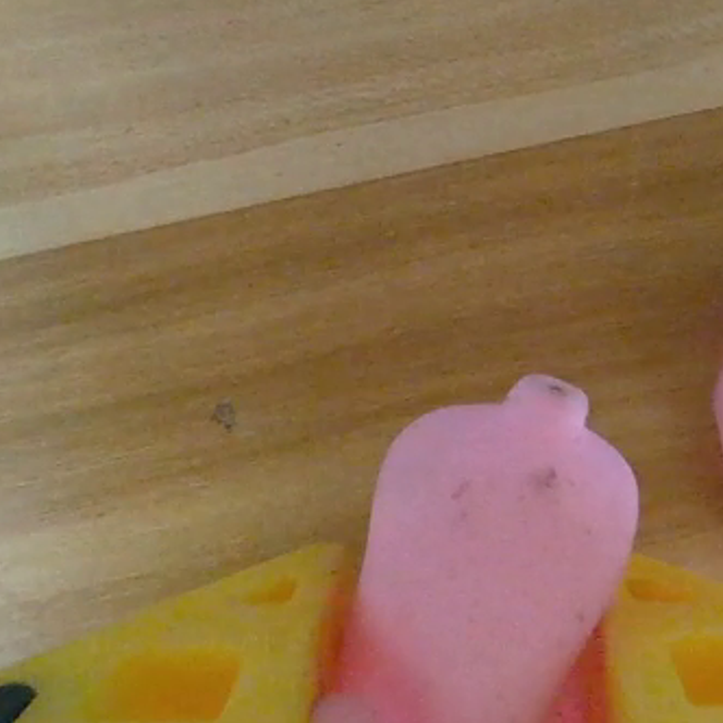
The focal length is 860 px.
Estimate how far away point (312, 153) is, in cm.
13.1
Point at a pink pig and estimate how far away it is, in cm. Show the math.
Location: (504, 495)
Opposite edges: (361, 576), (610, 603)
Size in pixels = sqrt((610 - 361)^2 + (603 - 576)^2) = 250 px
Physical size ≈ 2.2 cm
Distance from the camera = focal length * physical size / size in pixels = 860 * 2.2 / 250 = 7.6 cm
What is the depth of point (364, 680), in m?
0.072
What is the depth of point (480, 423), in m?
0.081
